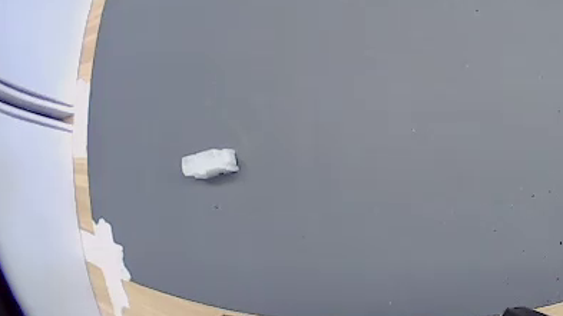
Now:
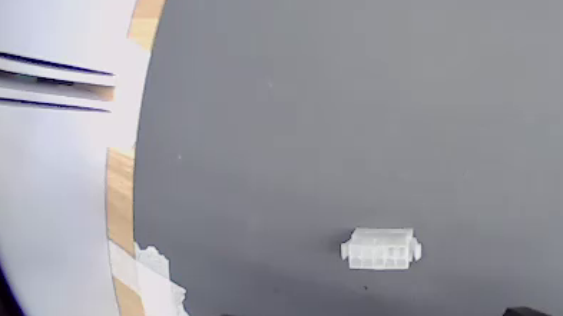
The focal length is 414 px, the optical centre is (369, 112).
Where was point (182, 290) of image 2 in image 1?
[121, 248]
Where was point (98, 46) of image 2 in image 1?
[59, 85]
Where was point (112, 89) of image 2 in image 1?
[72, 116]
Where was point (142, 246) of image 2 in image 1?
[96, 221]
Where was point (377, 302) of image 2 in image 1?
[226, 217]
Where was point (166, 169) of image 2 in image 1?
[103, 156]
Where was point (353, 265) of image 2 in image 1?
[186, 171]
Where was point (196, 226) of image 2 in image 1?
[121, 190]
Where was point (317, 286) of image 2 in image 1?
[188, 212]
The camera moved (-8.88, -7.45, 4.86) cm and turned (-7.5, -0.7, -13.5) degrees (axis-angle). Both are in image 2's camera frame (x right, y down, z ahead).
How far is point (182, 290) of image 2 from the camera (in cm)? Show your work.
In image 1: (121, 248)
Lens distortion: too large to triangulate
Estimated depth ≈ 18.0 cm
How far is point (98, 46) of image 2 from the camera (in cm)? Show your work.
In image 1: (59, 85)
Lens distortion: too large to triangulate
Estimated depth ≈ 16.9 cm
